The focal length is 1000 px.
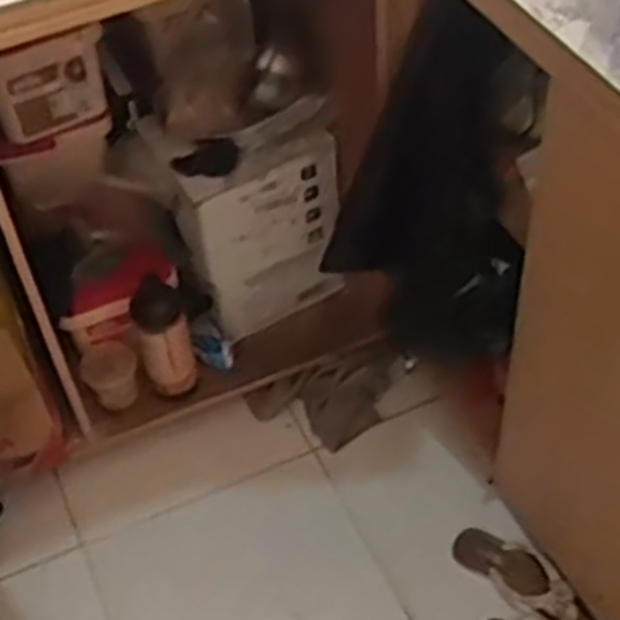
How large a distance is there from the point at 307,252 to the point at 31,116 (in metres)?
0.473

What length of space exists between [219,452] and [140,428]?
140mm

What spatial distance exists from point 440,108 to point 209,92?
0.434 m

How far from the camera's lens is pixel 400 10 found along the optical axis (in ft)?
4.098

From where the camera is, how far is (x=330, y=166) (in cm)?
153.6

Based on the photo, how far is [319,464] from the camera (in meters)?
1.569

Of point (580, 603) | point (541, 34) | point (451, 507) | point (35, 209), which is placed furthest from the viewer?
point (35, 209)

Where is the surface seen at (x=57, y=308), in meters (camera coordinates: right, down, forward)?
(-0.387, -0.001, 1.531)

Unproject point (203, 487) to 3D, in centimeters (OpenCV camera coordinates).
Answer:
(-16.8, 28.0, 156.4)

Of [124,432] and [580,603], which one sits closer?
[580,603]

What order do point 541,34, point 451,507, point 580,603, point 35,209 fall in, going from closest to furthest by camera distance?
point 541,34 → point 580,603 → point 451,507 → point 35,209

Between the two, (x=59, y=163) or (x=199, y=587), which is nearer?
(x=199, y=587)

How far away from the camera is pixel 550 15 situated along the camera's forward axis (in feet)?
3.137

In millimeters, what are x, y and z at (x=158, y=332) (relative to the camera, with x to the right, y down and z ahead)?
(-227, 35, 1493)

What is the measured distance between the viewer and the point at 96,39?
59.89 inches

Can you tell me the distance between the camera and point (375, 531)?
4.780 ft

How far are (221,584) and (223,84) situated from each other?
0.759 m

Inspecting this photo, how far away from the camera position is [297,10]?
1.395 m

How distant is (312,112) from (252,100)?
0.377 feet

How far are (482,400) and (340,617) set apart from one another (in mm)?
408

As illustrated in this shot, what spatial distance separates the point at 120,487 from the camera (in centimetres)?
156.2

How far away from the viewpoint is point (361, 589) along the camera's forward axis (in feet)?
4.629
